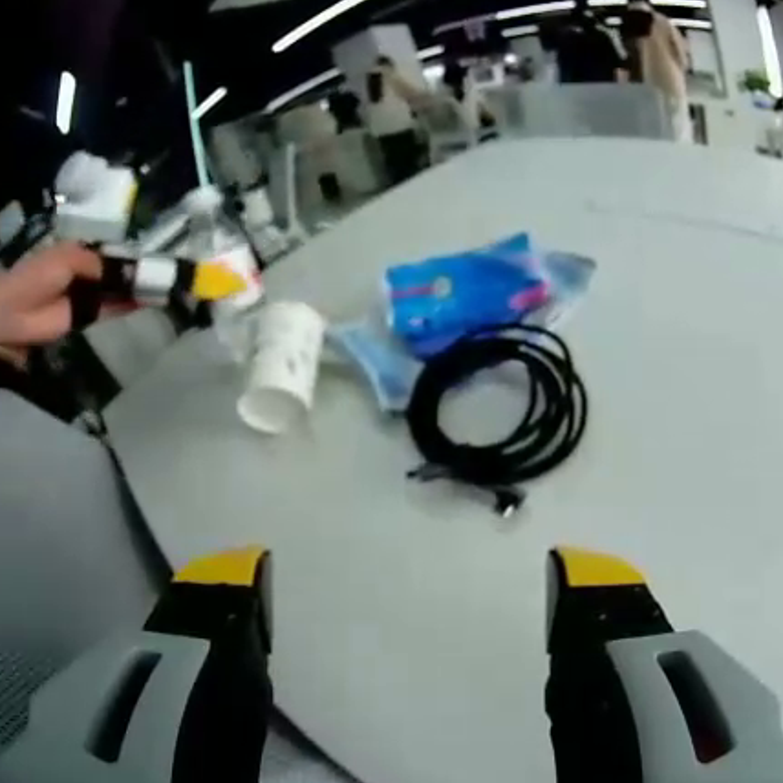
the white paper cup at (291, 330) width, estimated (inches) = 1.8
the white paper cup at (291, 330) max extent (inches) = 4.0
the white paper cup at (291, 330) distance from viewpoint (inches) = 10.8
